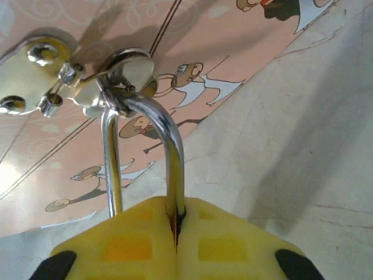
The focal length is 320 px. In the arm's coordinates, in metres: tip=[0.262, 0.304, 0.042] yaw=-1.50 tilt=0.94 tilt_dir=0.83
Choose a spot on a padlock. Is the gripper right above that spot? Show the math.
Padlock: pixel (170, 144)
Where the gripper would land: (234, 203)
Offset right in the image ≈ 0.012 m, ignoring height (the point only appears left of the landing spot because of the viewpoint)
Offset up in the image ≈ 0.020 m
Image right, in the arm's axes = (cos(yaw), sin(yaw)) = (cos(-1.50), sin(-1.50)) = (0.071, -0.997)
Image up, in the arm's axes = (-sin(yaw), cos(yaw)) = (0.997, 0.071)
Move = offset right × image right + offset up × image up = 0.012 × (0.071, -0.997) + 0.020 × (0.997, 0.071) = (0.021, -0.011) m
Target = tip + move = (0.262, 0.304) + (0.021, -0.011) = (0.283, 0.293) m
Length of the move = √(0.021² + (-0.011)²) = 0.024 m
Lined up (within 0.02 m)? 0.024 ≥ 0.02, so no
